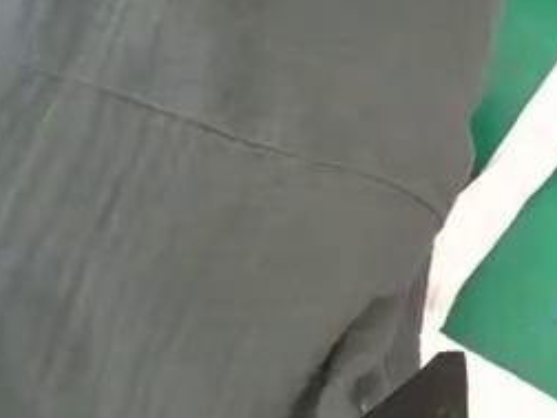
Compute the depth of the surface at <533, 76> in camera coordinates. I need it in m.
about 0.324m

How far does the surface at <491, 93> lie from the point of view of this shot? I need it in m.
about 0.325m

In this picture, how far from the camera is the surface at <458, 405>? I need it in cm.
about 8.4cm

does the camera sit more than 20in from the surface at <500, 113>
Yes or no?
no

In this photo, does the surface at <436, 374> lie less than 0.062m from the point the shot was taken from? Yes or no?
no

